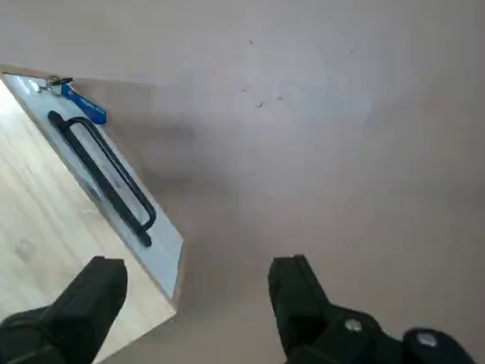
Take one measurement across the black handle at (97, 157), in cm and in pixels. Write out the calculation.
Real size ≈ 16.7 cm
Opposite edges: (69, 119), (148, 227)
Apparent size = √((148 − 69)² + (227 − 119)²) = 134 px
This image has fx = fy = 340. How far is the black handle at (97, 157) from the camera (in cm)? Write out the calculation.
Distance from the camera = focal length × real size / apparent size = 340 × 16.7 / 134 = 42.4 cm
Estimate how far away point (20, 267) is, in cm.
38.8
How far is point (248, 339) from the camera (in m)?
0.637
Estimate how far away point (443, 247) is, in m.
0.617
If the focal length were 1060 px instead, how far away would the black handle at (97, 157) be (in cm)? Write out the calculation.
Distance from the camera = focal length × real size / apparent size = 1060 × 16.7 / 134 = 132.1 cm
